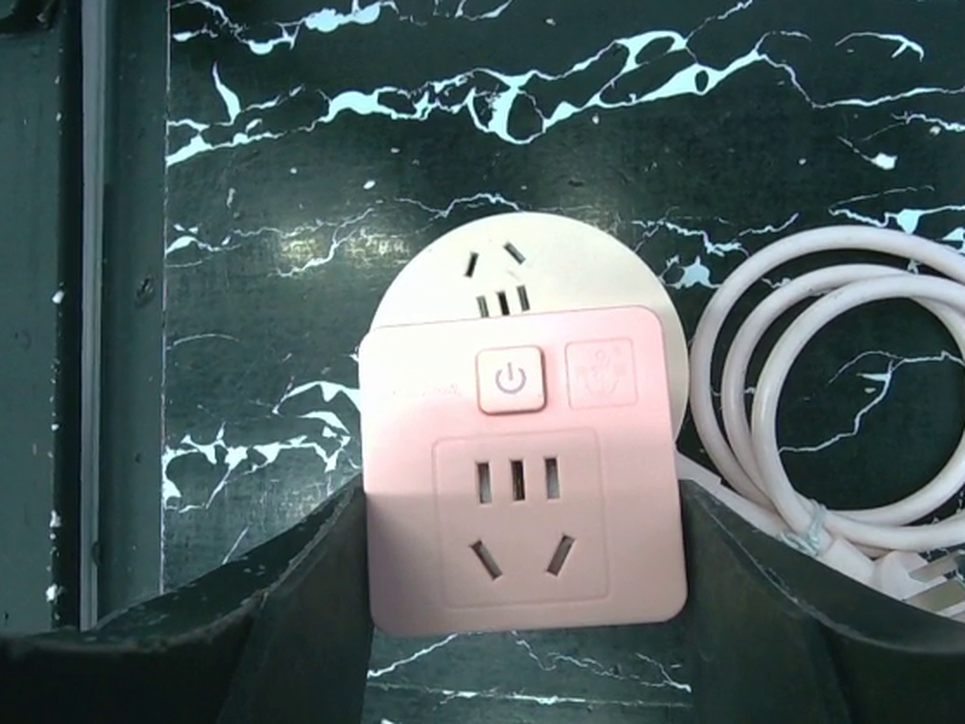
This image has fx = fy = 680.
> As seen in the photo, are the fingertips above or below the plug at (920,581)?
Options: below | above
above
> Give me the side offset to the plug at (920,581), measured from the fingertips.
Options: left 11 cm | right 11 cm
right 11 cm
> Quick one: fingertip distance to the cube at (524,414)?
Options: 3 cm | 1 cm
3 cm
